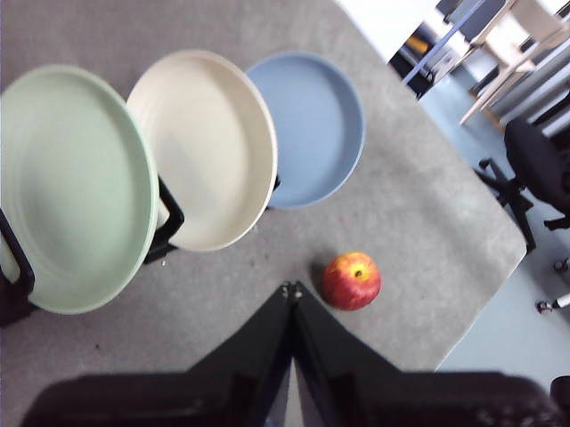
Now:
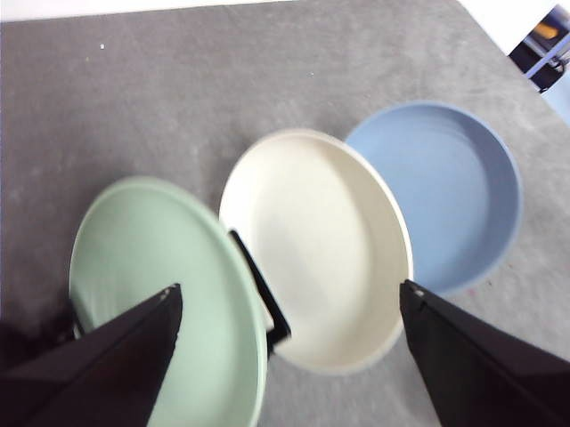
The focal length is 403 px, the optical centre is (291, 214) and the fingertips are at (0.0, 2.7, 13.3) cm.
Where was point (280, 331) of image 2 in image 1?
[175, 218]
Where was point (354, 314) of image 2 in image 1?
[236, 202]
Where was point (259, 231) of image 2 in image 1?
[158, 141]
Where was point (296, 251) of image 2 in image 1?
[190, 157]
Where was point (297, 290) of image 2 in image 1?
[191, 191]
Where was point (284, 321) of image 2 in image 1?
[178, 209]
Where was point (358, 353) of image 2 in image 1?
[238, 232]
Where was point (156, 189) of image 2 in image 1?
[72, 72]
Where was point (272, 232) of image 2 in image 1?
[170, 142]
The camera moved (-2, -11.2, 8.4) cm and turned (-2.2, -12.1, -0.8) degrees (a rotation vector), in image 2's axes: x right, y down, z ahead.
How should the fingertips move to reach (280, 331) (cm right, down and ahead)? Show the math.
Match in image 1: (175, 218)
Lens distortion: small
With the camera's turn undone = (175, 218) rotated by (2.2, 12.1, 0.8) degrees = (263, 202)
Disparity in y = 202 - 331 = -129 px
Pixels from centre = 202 - 214 = -12 px
Depth = (focal length × move down - pixels from centre × move ahead) / disparity = (403 × (-11.2) - (-12) × 8.4) / (-129) = (-4513.6 - (-100.8)) / (-129) = -4412.8 / (-129) = 34.2 cm
Right of the camera = (x - centre x) × depth / focal length = (280 - 291) × 34.2 / 403 = -0.9 cm
Down from the camera = (y - centre y) × depth / focal length = (331 - 214) × 34.2 / 403 = 9.9 cm
Offset = (right, down, depth) - fingertips = (-0.9, 9.9, 34.2) - (0.0, 2.7, 13.3) = (-0.9, 7.2, 20.9) cm
Between the fingers? no
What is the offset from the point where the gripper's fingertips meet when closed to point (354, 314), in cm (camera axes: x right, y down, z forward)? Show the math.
Match in image 1: (236, 202)
Lens distortion: small
With the camera's turn undone = (236, 202) rotated by (2.2, 12.1, 0.8) degrees = (322, 186)
Disparity in y = 186 - 314 = -128 px
Pixels from centre = 186 - 214 = -28 px
Depth = (focal length × move down - pixels from centre × move ahead) / disparity = (403 × (-11.2) - (-28) × 8.4) / (-128) = (-4513.6 - (-235.2)) / (-128) = -4278.4 / (-128) = 33.4 cm
Right of the camera = (x - centre x) × depth / focal length = (354 - 291) × 33.4 / 403 = 5.2 cm
Down from the camera = (y - centre y) × depth / focal length = (314 - 214) × 33.4 / 403 = 8.3 cm
Offset = (right, down, depth) - fingertips = (5.2, 8.3, 33.4) - (0.0, 2.7, 13.3) = (5.2, 5.6, 20.1) cm
Between the fingers? no
